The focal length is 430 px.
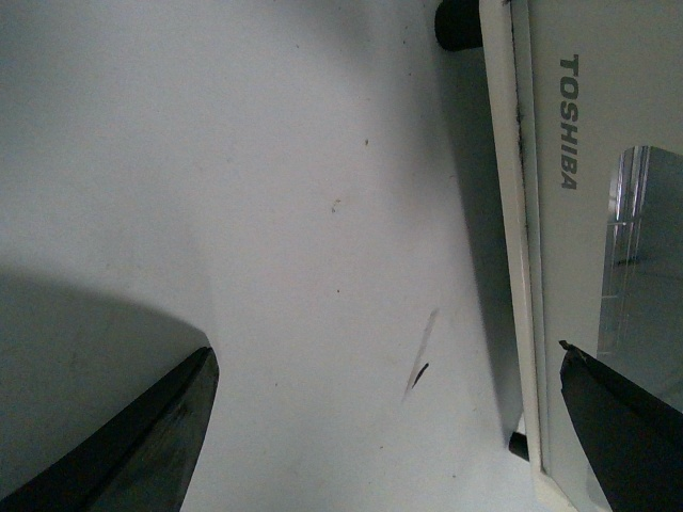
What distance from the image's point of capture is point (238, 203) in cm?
9.7

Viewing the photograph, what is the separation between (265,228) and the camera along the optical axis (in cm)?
10.4

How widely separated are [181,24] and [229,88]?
0.048 feet

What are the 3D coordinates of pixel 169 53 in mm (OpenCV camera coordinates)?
(-32, -39, 79)

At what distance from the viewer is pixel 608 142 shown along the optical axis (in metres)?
0.12

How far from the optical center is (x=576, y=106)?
0.381 feet

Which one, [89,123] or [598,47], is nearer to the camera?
[89,123]

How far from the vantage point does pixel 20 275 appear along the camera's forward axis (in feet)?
0.22

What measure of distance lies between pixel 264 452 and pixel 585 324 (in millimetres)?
129

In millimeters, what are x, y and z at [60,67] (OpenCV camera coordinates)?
(-44, -31, 66)

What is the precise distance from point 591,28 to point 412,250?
0.09 metres

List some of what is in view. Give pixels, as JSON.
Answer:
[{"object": "glass window", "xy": [640, 257]}]

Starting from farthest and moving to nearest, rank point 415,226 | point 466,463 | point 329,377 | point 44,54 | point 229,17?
point 466,463 → point 415,226 → point 329,377 → point 229,17 → point 44,54

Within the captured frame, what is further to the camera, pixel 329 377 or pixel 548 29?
pixel 329 377

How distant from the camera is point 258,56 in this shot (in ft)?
0.31

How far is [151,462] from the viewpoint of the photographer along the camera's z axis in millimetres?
73

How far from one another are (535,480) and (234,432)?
0.26 meters

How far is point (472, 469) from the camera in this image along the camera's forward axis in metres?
0.27
